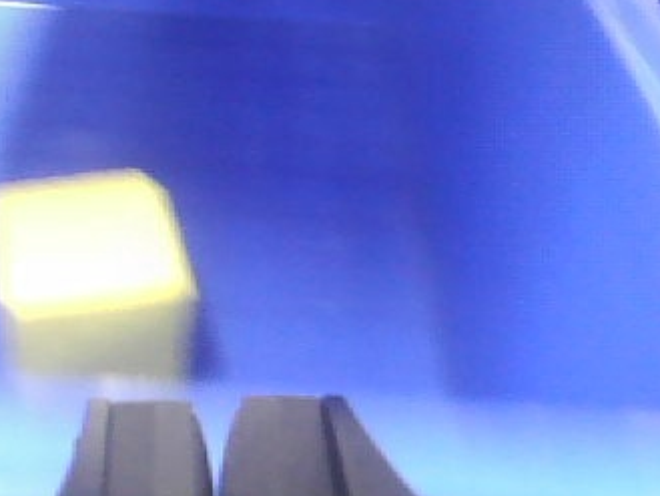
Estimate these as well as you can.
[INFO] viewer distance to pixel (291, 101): 0.518 m.
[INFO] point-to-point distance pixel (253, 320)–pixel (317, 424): 0.298 m.
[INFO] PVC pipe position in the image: Can't see any PVC pipe.
